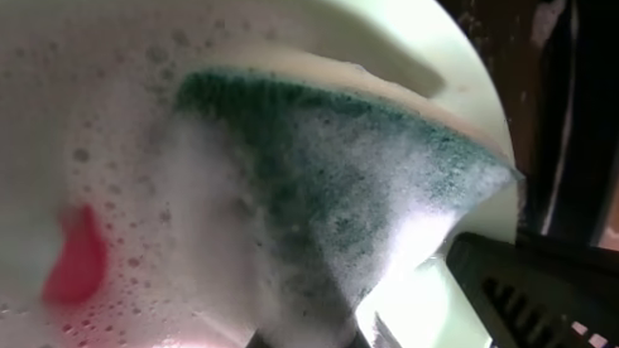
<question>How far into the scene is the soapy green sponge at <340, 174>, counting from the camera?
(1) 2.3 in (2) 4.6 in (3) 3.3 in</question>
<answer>(3)</answer>
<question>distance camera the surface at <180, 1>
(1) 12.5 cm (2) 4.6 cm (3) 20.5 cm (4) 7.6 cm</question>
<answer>(4)</answer>
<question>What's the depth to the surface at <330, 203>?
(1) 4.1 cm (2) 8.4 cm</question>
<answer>(2)</answer>
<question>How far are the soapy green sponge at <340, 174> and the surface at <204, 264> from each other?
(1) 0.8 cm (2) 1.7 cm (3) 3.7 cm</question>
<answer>(3)</answer>
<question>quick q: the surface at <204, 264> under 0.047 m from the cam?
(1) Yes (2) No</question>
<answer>(2)</answer>
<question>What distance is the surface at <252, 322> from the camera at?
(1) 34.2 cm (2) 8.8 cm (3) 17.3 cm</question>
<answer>(2)</answer>
